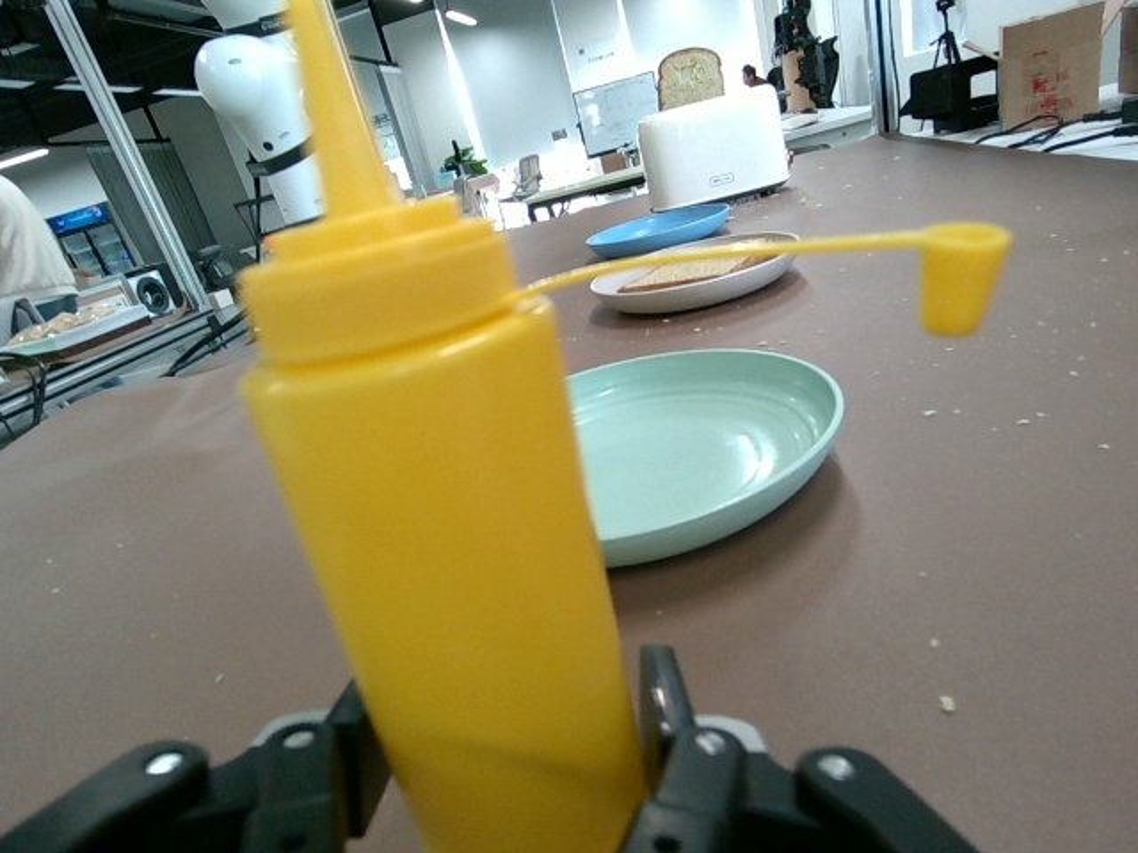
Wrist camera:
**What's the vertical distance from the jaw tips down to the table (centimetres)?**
The tips are 4.4 centimetres up.

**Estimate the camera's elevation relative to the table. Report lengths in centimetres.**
The camera is at 15.7 centimetres.

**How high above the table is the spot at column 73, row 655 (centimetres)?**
Its height is 0.0 centimetres.

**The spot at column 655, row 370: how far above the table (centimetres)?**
Its height is 2.0 centimetres.

